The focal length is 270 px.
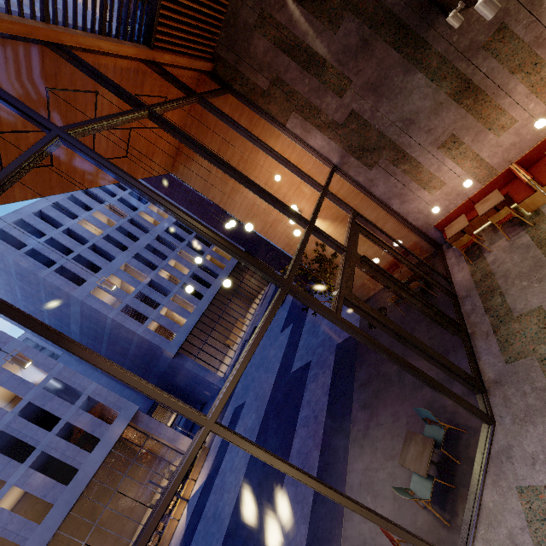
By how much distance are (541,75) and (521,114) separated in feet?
2.60

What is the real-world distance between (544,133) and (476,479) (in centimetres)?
811

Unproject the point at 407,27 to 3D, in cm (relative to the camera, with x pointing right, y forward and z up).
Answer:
(318, 646, 580)

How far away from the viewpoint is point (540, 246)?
6203mm

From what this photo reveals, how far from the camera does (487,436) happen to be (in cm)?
491

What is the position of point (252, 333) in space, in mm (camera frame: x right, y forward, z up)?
(-2265, 29578, -6516)

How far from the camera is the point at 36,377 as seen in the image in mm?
22984

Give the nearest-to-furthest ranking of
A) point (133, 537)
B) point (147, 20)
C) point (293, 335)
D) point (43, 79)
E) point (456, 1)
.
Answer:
1. point (456, 1)
2. point (43, 79)
3. point (147, 20)
4. point (293, 335)
5. point (133, 537)

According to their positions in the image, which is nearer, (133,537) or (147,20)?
(147,20)

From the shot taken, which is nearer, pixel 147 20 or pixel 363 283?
pixel 147 20

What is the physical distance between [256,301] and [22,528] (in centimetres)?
3076

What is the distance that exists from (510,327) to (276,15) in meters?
9.26

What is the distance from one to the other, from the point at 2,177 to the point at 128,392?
50.2 metres

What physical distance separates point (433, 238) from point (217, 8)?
30.6ft

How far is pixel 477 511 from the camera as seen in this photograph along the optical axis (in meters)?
4.42

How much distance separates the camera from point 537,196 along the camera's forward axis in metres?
6.72

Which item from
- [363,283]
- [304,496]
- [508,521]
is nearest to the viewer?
[508,521]

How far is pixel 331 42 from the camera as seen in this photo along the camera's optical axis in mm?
7023

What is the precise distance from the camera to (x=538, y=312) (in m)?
5.42

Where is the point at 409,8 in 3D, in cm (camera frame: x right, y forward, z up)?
(314, 627, 606)

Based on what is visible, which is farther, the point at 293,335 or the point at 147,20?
the point at 293,335

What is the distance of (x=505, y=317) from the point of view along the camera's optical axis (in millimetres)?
5949

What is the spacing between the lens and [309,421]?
10.9 meters
